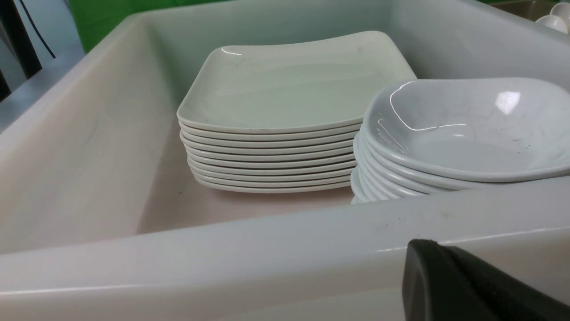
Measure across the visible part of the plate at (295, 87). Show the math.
Real size ≈ 23.6 cm
Opposite edges: (185, 97), (413, 73)
Size in the image = √((413 − 185)² + (97 − 73)²) = 229 px
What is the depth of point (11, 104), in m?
0.66
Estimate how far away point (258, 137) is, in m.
0.34
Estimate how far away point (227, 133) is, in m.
0.35
